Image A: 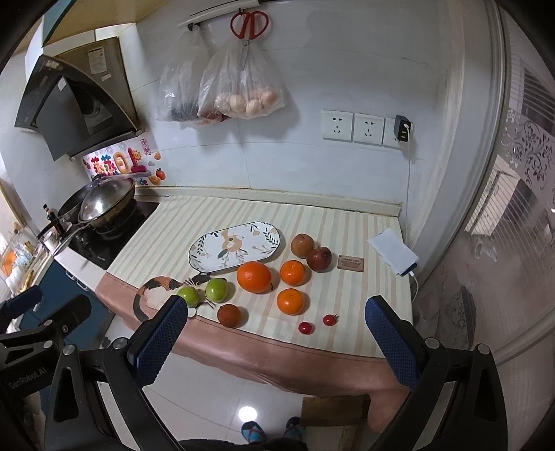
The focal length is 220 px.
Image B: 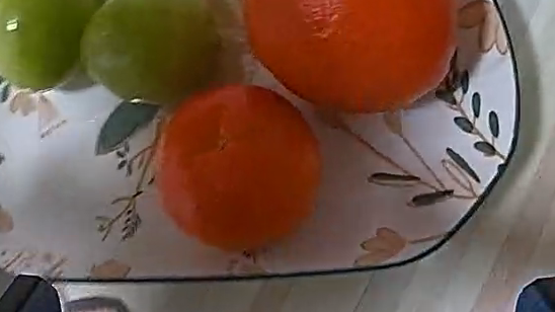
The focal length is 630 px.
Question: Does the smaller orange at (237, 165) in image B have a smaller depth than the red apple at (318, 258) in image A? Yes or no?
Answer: yes

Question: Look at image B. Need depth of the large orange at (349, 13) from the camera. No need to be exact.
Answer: 217 millimetres

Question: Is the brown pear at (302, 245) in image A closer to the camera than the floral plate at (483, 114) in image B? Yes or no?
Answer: no

